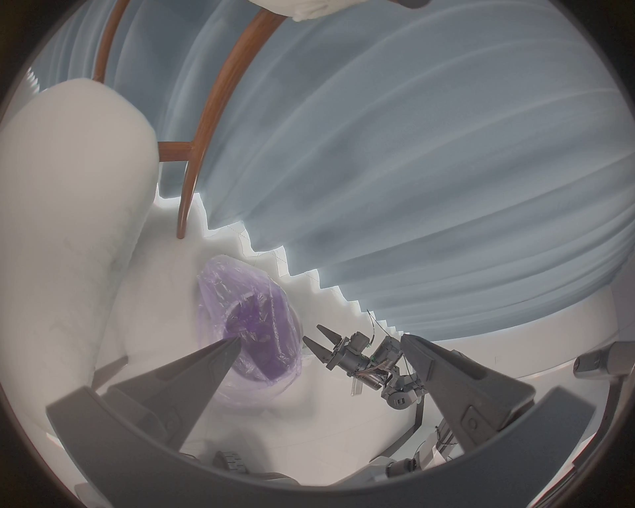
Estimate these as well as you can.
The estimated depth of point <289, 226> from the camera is 47.8 centimetres.
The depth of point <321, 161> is 37.4 centimetres.
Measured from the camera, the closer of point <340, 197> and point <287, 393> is point <340, 197>.
